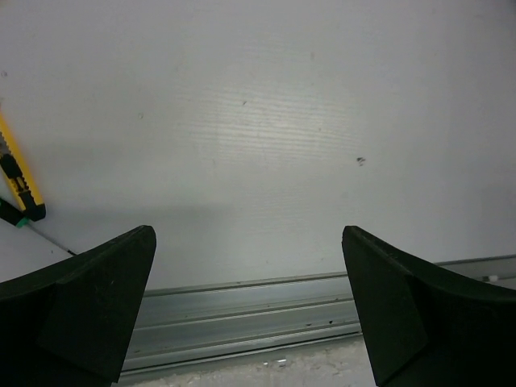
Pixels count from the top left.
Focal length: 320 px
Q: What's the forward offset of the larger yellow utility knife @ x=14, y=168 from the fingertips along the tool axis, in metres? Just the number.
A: 0.072
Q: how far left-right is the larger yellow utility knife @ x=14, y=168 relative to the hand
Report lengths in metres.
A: 0.167 to the left
